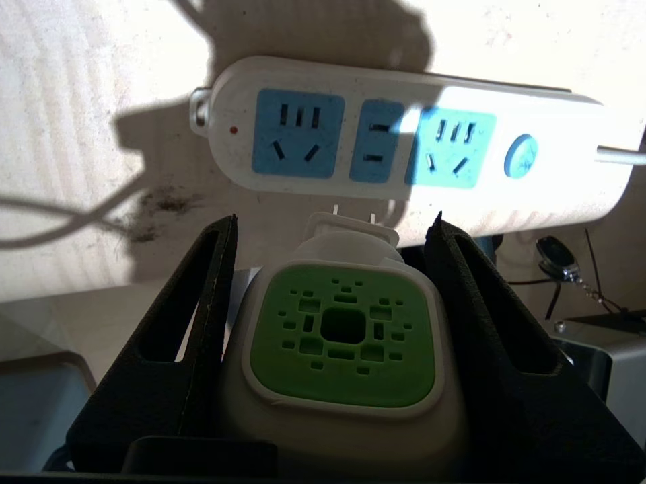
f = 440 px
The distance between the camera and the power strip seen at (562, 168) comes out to 0.208 m.
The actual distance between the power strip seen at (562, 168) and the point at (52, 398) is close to 1.112 m.
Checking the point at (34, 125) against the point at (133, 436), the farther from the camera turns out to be the point at (34, 125).
